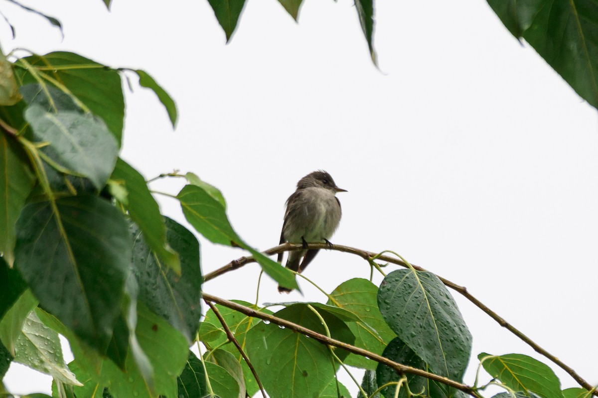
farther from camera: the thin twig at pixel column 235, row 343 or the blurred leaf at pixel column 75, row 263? the thin twig
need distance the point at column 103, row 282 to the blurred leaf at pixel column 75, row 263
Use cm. 2.7 centimetres
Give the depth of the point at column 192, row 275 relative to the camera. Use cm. 83.9 centimetres
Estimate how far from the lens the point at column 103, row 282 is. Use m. 0.758 metres
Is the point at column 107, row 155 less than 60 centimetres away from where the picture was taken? no
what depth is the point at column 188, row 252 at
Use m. 0.841 metres
